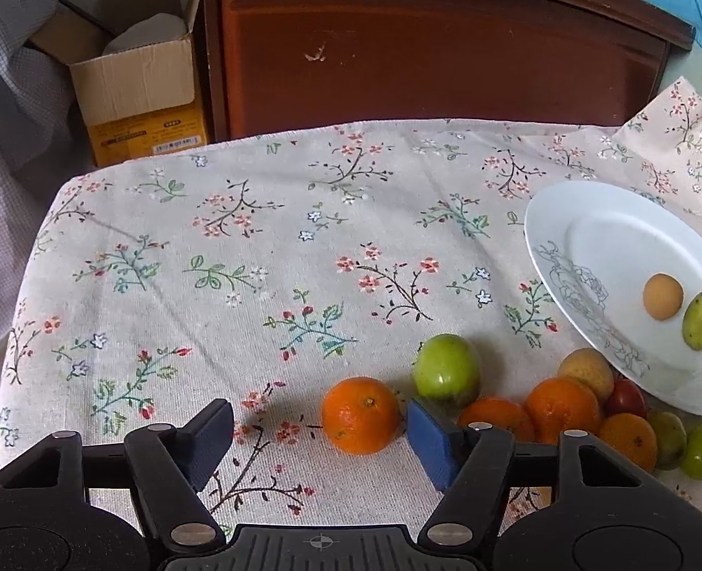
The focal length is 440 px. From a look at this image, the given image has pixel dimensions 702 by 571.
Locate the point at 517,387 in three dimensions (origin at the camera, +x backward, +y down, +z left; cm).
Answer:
(-19.0, 4.7, -7.8)

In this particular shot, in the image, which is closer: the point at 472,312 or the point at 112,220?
the point at 472,312

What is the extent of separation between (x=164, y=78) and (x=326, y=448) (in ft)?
1.24

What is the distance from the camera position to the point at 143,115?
1.303 ft

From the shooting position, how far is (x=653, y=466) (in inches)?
5.65

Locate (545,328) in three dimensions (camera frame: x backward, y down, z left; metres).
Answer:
(-0.219, 0.022, -0.105)

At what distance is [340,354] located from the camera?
199 mm

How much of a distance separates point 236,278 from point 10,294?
33.2 cm

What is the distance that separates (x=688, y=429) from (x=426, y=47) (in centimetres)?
31.0

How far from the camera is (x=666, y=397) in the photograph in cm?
17.2

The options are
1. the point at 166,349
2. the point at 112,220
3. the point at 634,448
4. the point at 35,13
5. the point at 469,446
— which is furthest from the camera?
the point at 35,13

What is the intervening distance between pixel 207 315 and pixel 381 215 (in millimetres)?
122

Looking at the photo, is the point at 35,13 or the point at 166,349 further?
the point at 35,13

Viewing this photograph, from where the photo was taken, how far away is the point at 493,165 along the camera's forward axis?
1.033ft

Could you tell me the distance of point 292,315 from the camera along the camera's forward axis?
0.696ft

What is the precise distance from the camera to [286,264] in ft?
0.77

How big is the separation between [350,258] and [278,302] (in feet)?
0.17

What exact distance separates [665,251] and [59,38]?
2.026 ft

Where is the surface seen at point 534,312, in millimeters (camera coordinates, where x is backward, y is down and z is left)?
(-226, 14, -101)

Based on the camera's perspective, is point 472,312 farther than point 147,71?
No

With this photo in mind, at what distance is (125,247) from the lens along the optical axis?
0.763 feet

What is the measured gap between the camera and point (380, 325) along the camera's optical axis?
0.695ft

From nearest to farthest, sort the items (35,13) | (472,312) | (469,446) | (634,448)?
(469,446), (634,448), (472,312), (35,13)
